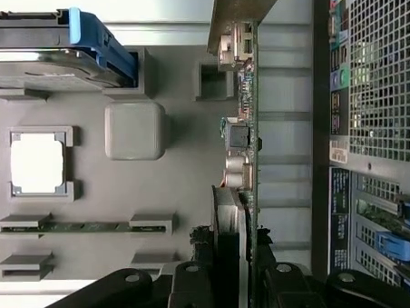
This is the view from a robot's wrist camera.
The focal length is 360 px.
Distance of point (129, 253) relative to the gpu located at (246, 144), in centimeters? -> Around 21.3 centimeters
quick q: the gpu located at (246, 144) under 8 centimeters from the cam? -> No
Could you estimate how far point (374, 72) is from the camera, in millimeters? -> Around 226 millimeters
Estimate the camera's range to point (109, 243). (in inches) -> Around 12.7 inches
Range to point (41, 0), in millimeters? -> Around 317 millimeters
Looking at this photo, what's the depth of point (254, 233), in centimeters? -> Around 13.1 centimeters
